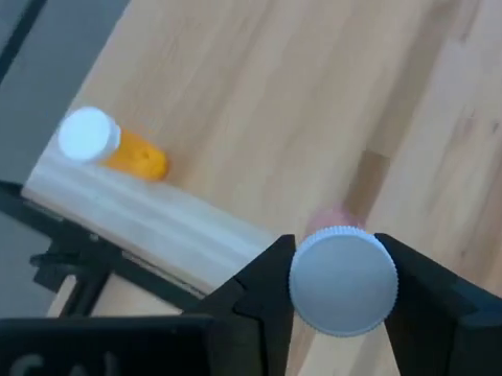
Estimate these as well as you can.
The estimated depth of the white-capped bottle from the camera is 8.0 cm.
Width-wise, the white-capped bottle comes in at 2.7 cm.
